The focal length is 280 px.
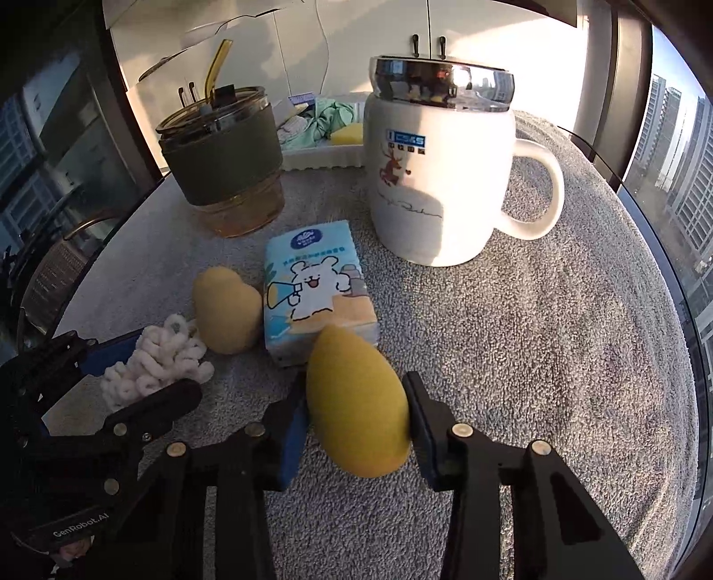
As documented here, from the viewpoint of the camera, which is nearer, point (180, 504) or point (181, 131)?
point (180, 504)

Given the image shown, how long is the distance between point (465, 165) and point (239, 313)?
129 millimetres

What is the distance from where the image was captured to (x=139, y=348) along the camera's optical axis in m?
0.11

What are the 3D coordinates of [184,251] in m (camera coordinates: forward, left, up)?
(0.206, 0.155, 0.052)

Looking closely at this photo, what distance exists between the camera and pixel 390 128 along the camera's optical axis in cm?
10.6

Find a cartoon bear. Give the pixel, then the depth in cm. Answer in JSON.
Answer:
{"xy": [317, 290], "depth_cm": 12.9}

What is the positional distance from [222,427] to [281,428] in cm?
6.6

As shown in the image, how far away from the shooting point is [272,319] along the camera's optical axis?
4.85 inches

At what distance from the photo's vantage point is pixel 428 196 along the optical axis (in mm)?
124

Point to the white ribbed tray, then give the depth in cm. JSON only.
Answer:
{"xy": [321, 156], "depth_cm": 23.1}

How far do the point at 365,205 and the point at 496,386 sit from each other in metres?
0.16

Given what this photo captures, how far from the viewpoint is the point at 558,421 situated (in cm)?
10.3

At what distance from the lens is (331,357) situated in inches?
3.90

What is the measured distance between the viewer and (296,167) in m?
0.25

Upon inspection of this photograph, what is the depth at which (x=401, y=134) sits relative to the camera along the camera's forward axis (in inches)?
4.10

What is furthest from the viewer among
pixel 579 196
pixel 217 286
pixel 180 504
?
pixel 579 196

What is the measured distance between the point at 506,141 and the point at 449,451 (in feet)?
0.44

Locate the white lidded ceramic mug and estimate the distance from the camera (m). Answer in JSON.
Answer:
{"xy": [437, 179], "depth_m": 0.114}

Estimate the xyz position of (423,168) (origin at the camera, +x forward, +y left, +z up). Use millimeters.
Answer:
(112, -31, 65)

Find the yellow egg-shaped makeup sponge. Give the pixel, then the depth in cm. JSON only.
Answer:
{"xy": [357, 402], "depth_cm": 8.8}

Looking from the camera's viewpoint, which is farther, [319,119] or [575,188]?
[319,119]
